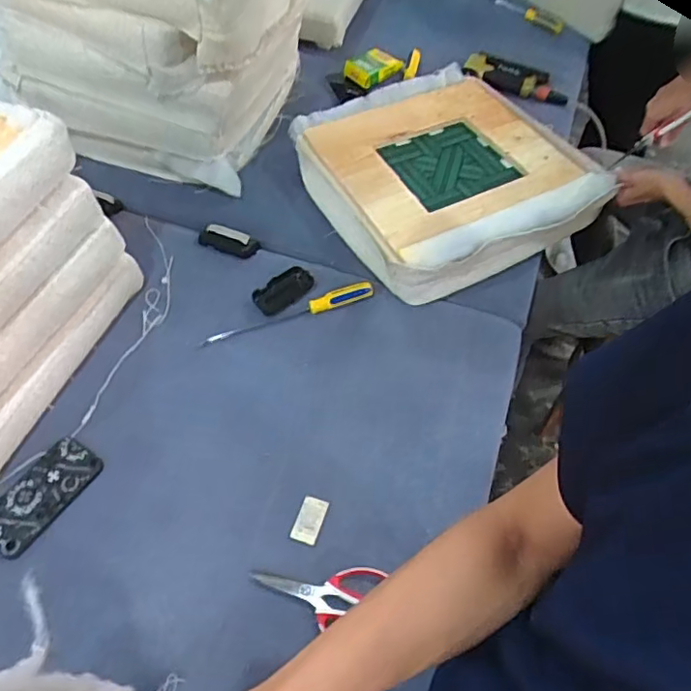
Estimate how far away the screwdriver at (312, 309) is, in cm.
97.4
